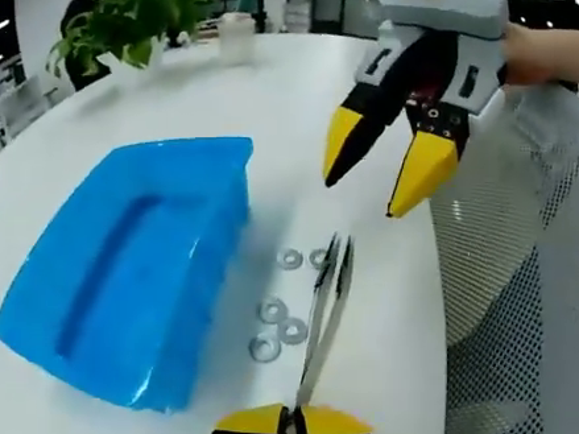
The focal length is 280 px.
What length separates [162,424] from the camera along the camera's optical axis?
0.320 ft

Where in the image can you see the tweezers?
(330, 319)

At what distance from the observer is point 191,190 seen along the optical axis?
209 millimetres

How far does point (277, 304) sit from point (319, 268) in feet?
0.116

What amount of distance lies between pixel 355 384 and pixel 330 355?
0.066 feet

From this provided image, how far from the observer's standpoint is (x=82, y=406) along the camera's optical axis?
9.7cm

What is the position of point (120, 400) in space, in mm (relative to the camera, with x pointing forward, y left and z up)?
(65, 58, -57)

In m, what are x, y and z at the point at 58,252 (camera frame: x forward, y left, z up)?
(0.131, 0.147, -0.014)

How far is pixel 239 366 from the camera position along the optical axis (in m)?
0.123

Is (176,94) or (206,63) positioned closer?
(176,94)

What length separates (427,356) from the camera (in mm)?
123

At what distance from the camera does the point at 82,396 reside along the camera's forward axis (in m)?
0.101

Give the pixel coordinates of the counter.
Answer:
(253, 98)

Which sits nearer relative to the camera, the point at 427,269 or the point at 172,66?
the point at 427,269

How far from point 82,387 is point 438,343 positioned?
0.573 feet

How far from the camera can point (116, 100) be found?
502 mm

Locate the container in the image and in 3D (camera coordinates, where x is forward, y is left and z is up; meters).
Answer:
[214, 269], at (0.142, 0.040, -0.027)

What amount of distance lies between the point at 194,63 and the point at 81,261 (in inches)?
28.21

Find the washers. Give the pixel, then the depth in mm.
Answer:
[273, 311], 146 mm

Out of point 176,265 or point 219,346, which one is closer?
point 219,346

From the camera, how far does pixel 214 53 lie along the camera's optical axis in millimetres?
801
